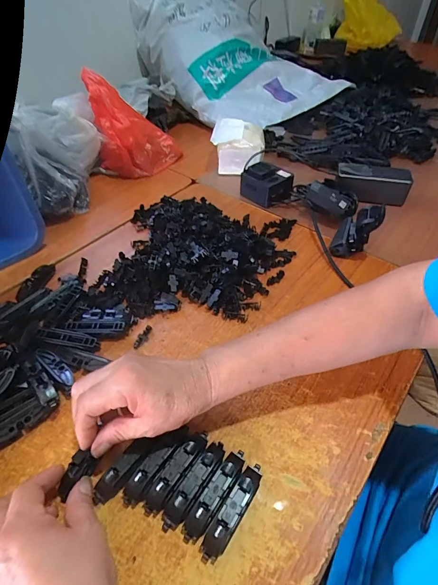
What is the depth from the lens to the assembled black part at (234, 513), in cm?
28.6
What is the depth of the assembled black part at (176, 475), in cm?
30.8
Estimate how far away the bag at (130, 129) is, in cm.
68.5
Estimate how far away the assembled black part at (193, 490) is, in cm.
29.9
